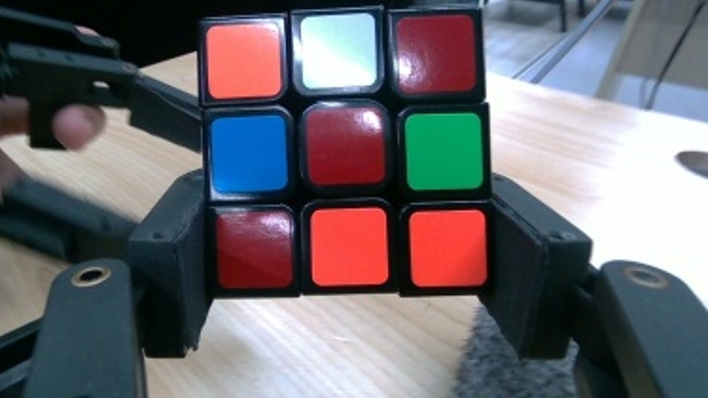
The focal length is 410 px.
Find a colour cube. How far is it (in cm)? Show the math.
Location: (341, 97)
Edges: (205, 153), (489, 150)
Size in pixels = √((489 - 205)² + (153 - 150)²) = 284 px
True size ≈ 5.8 cm
Distance from the camera = focal length · true size / size in pixels = 410 · 5.8 / 284 = 8.4 cm
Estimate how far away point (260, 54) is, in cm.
8.5
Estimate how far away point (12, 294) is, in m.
0.229
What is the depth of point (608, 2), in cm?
132.8
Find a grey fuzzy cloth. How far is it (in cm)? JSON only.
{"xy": [495, 374], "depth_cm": 14.4}
